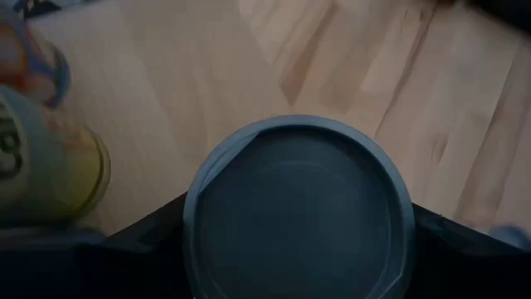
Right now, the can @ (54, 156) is 0.105 meters from the gripper tips.
